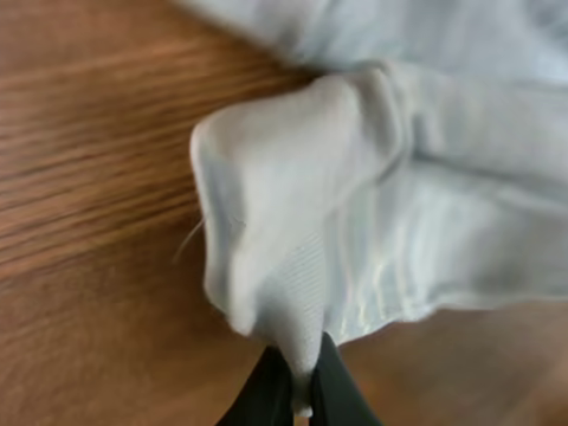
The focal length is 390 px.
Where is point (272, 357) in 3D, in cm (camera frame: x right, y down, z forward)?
(-0.2, 2.9, 7.7)

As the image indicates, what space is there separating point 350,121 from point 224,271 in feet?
0.176

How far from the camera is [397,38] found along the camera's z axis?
0.324 feet

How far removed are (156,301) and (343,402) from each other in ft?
0.204

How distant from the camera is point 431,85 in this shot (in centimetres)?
10.8

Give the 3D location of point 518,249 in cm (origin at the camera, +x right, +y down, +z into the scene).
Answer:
(9.7, 1.5, 15.2)

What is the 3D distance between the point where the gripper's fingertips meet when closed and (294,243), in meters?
0.031

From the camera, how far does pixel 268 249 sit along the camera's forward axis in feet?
0.360

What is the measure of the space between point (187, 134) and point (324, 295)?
0.222 feet

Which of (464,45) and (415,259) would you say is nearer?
(464,45)

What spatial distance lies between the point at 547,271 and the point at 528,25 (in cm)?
10.8

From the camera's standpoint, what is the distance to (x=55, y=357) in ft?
0.329

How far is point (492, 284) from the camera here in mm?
155

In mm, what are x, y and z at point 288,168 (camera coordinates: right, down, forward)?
(1, -12, 101)

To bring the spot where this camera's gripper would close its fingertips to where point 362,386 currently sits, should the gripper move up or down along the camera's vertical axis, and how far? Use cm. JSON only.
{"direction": "down", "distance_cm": 3.8}

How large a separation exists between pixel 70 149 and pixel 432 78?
0.094 meters

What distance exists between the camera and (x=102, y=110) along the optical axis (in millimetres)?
81

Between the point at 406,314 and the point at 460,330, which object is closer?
the point at 406,314

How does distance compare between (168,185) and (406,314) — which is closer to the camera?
(168,185)

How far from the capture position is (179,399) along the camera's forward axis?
12.1 centimetres

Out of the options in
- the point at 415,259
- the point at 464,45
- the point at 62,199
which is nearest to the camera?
the point at 62,199

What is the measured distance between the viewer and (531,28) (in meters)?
0.112

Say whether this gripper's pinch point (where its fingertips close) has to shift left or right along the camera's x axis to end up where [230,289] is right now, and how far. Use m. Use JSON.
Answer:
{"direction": "left", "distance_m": 0.019}

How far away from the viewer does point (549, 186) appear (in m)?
0.143

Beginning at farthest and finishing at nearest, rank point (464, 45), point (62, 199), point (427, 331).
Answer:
1. point (427, 331)
2. point (464, 45)
3. point (62, 199)

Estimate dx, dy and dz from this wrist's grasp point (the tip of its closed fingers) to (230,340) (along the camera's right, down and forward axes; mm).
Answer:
(-21, 5, 24)

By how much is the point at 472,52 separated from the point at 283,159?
0.214 ft
